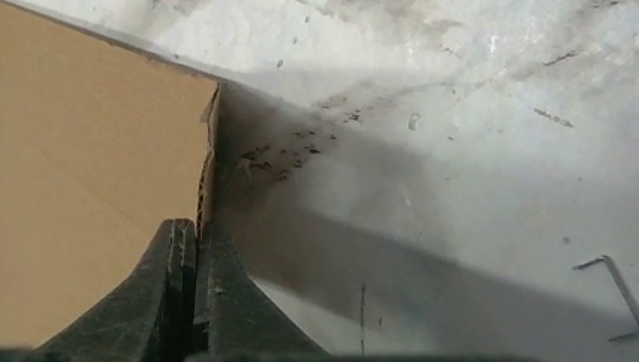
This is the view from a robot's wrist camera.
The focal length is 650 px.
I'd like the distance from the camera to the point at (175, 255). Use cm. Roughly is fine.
The point at (175, 255) sits about 12 cm away.
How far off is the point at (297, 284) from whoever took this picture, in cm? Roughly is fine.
Looks like 17 cm.
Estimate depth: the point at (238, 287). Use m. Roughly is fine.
Depth: 0.10 m.
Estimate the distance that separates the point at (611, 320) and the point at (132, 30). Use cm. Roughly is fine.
17 cm
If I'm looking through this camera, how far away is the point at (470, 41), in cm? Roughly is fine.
It's about 13 cm away.
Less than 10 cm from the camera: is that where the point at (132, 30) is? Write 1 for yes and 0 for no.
0
